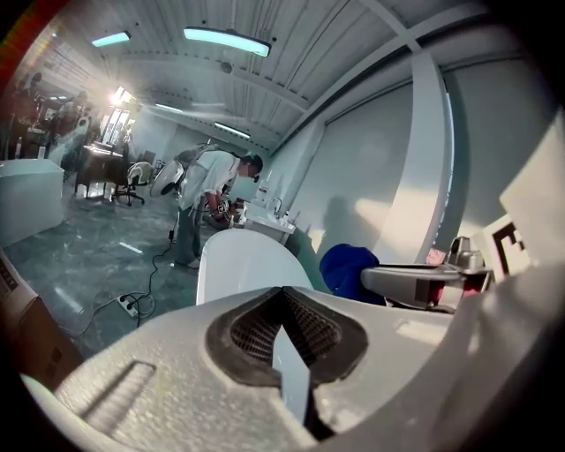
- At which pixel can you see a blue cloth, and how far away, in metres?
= (350, 269), 0.15 metres
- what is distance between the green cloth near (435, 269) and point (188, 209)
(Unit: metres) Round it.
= Not in view
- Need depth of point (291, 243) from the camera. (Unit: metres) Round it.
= 1.62
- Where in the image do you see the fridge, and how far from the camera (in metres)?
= No fridge in view
